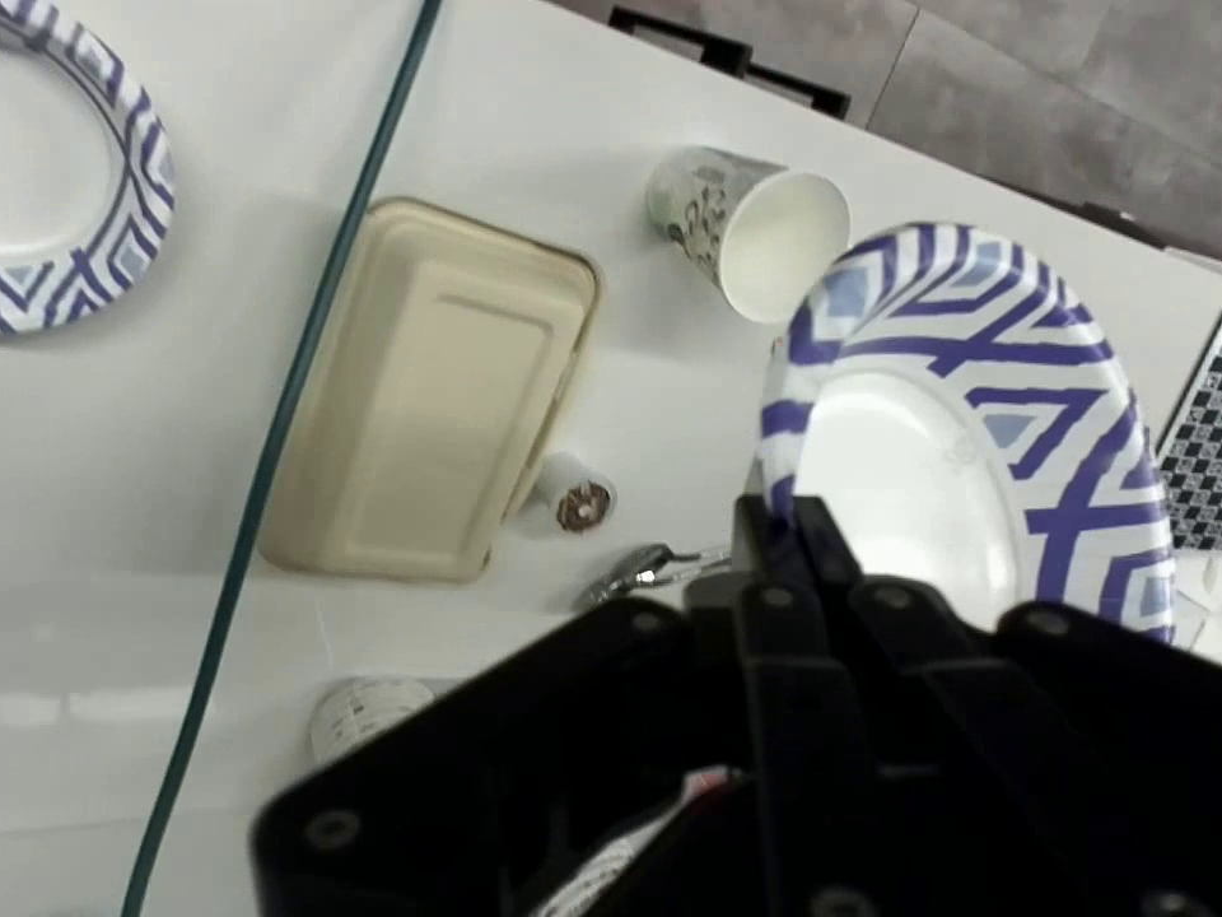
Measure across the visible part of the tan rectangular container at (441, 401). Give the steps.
Actual size ≈ 21.7 cm
Edge pixels: (369, 578), (493, 226)
Size in pixels = √((493 − 369)² + (578 − 226)²) = 373 px
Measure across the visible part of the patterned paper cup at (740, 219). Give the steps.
Actual size ≈ 7.0 cm
Edge pixels: (700, 269), (784, 167)
Size in pixels = √((784 − 700)² + (269 − 167)²) = 132 px
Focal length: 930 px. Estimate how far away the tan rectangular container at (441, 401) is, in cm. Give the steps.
Depth = focal length × actual size ÷ size in pixels = 930 × 21.7 ÷ 373 = 54.1 cm
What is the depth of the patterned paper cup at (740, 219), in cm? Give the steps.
Depth = focal length × actual size ÷ size in pixels = 930 × 7.0 ÷ 132 = 49.3 cm
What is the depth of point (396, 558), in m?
0.556
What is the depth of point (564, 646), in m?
0.115
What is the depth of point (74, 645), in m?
0.583
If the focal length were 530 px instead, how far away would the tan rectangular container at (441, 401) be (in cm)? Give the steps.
Depth = focal length × actual size ÷ size in pixels = 530 × 21.7 ÷ 373 = 30.8 cm
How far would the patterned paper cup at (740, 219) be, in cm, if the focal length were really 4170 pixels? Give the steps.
Depth = focal length × actual size ÷ size in pixels = 4170 × 7.0 ÷ 132 = 221.1 cm
